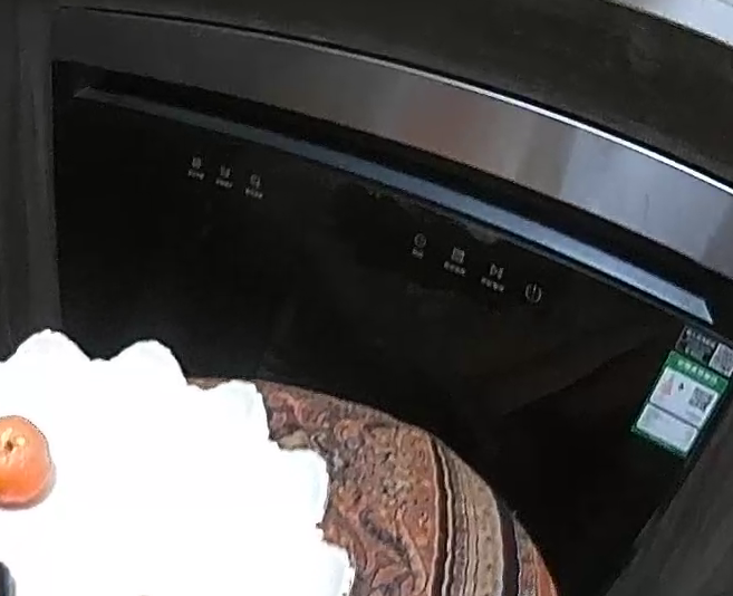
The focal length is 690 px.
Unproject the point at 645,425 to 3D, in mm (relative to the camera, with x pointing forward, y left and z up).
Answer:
(435, -191, -78)

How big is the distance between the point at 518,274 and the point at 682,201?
12.0 cm

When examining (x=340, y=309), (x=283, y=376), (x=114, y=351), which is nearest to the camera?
(x=340, y=309)

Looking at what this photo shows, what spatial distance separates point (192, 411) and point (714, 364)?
0.32 meters

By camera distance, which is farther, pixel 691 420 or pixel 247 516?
pixel 691 420

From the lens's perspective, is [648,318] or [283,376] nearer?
[648,318]

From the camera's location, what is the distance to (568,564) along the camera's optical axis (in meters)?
0.51

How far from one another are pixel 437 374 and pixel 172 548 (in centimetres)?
24.5

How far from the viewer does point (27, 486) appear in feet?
1.04

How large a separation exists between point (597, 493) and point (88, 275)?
0.50 metres

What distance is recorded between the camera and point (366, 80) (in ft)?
1.43

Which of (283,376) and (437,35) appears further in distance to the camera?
(283,376)

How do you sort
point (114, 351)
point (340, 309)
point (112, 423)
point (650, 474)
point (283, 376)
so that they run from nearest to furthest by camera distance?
point (112, 423) < point (650, 474) < point (340, 309) < point (283, 376) < point (114, 351)

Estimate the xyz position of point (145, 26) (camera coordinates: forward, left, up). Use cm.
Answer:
(49.2, 16.1, 21.9)

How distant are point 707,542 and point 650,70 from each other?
32.1cm

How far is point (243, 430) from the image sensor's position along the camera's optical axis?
13.65 inches

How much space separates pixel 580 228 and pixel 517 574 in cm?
21.1

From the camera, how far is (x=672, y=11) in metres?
0.31

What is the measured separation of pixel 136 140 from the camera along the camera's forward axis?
0.54m

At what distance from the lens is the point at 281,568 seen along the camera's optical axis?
0.961 feet

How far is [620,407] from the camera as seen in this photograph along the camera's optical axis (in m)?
0.44

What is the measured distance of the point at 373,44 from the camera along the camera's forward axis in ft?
1.40

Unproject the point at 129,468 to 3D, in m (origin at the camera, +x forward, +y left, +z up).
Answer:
(0.349, 0.128, -0.091)
